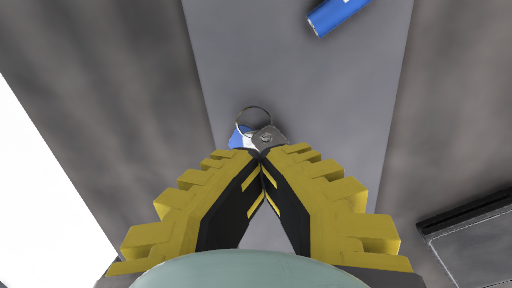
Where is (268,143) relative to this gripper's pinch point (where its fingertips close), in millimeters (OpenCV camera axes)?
(6, -19, 48)

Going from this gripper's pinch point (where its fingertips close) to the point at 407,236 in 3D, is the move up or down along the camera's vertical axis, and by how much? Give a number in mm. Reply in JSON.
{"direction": "down", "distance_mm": 74}

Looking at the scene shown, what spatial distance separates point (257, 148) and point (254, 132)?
12 millimetres

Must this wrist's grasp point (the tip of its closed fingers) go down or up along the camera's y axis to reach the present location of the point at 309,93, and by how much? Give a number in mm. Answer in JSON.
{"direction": "up", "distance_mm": 53}

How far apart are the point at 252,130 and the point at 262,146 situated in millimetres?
14

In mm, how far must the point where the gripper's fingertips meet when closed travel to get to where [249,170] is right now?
16

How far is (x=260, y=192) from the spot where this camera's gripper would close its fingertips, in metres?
0.006

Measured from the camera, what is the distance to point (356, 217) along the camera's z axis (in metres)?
0.07

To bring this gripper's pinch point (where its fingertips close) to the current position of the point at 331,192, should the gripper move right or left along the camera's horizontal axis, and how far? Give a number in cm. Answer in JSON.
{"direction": "right", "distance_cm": 2.3}

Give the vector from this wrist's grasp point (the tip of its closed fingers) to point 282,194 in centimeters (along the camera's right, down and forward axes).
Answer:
(0.7, 0.1, -2.6)

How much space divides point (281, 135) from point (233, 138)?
0.119 feet

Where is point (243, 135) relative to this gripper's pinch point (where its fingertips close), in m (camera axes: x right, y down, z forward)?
(-0.013, -0.025, 0.047)

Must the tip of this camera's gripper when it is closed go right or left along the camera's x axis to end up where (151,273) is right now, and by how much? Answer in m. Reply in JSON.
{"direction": "left", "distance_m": 0.025}

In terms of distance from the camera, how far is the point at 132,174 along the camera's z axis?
0.21 metres

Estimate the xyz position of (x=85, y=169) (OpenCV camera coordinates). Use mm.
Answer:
(-158, 24, 209)

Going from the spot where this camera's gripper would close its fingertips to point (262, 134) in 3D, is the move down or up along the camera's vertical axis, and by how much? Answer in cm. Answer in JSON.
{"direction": "up", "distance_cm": 2.6}

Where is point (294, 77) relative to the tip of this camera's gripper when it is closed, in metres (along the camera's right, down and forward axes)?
(0.022, -0.063, 0.030)

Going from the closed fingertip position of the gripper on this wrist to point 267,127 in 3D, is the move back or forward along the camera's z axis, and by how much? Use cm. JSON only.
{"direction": "forward", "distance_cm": 4.1}

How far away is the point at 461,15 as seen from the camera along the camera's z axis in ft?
0.44

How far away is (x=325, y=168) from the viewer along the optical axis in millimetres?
90
